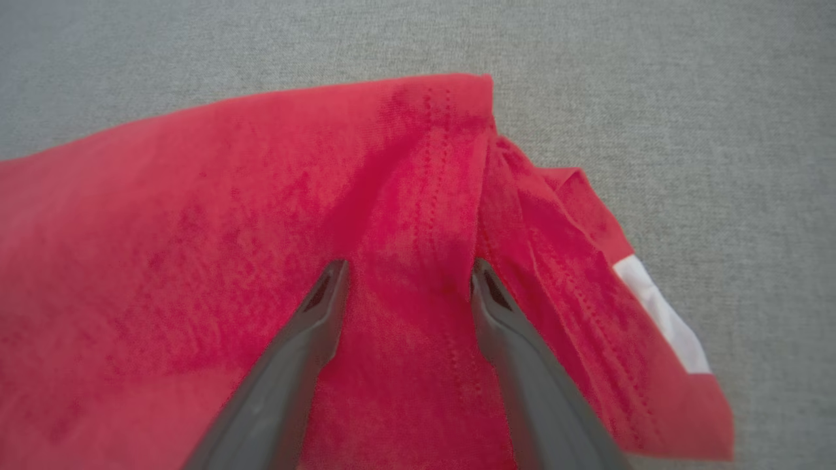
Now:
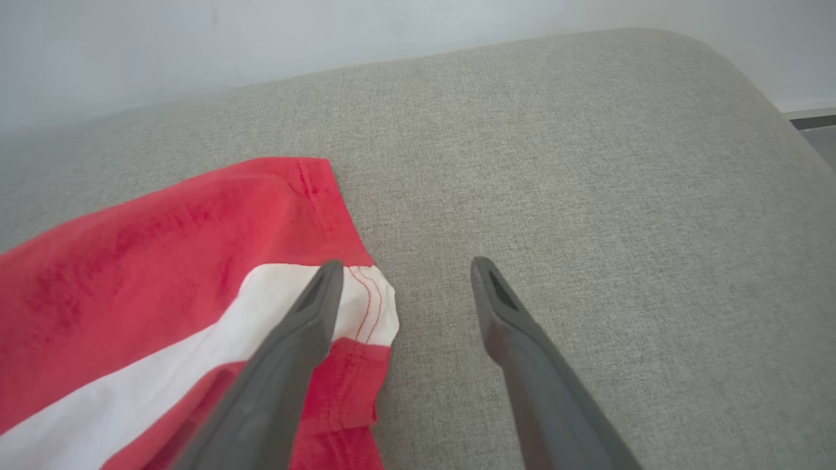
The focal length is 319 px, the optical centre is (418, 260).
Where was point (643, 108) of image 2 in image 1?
out of view
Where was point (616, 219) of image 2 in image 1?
out of view
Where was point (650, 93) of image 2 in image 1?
out of view
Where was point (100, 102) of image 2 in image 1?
out of view
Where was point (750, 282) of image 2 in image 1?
out of view
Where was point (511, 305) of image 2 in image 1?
on the gripper
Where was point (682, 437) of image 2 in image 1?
out of view
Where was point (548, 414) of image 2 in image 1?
on the gripper
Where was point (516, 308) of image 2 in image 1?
on the gripper
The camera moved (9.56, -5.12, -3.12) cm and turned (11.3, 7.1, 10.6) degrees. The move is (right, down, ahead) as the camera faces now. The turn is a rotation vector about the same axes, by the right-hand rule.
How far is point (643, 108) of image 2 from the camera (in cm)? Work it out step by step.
Same point in image 1: out of view, so can't triangulate
Estimated depth ≈ 22.8 cm
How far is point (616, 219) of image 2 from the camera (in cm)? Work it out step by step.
Same point in image 1: out of view, so can't triangulate
Estimated depth ≈ 18.3 cm
